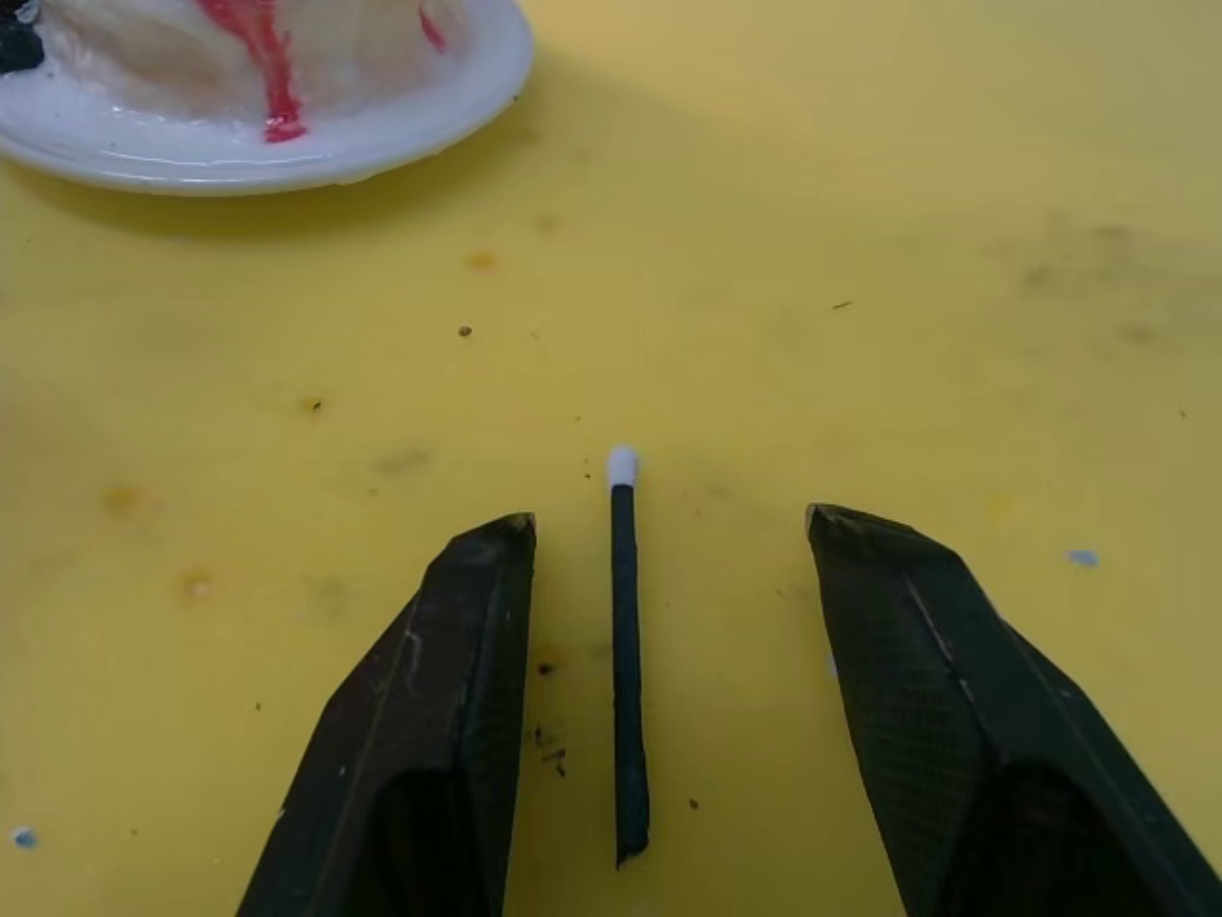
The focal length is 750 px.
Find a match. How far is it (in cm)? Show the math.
Location: (625, 652)
Opposite edges: (623, 447), (633, 856)
Size in pixels = √((633 − 623)² + (856 − 447)²) = 409 px
True size ≈ 5.6 cm
Depth = focal length × true size / size in pixels = 750 × 5.6 / 409 = 10.3 cm
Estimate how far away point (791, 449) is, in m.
0.12
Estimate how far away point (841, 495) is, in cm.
12.0
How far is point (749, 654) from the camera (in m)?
0.10
